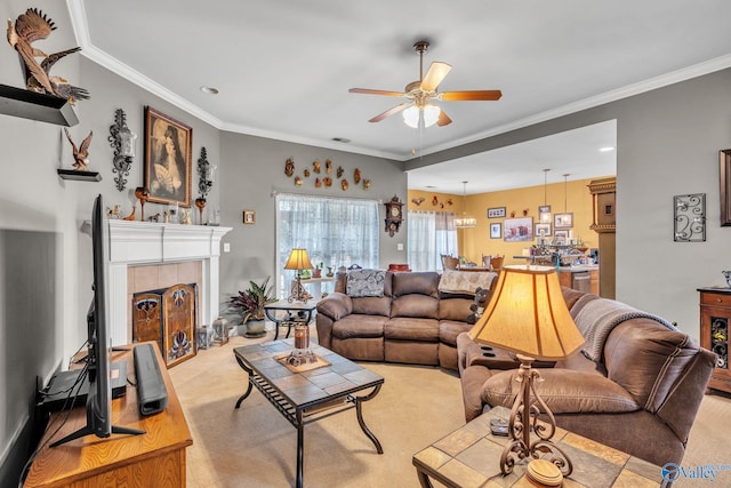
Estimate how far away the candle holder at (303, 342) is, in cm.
233.2
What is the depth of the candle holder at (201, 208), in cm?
405.1
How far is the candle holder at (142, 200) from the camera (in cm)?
327.9
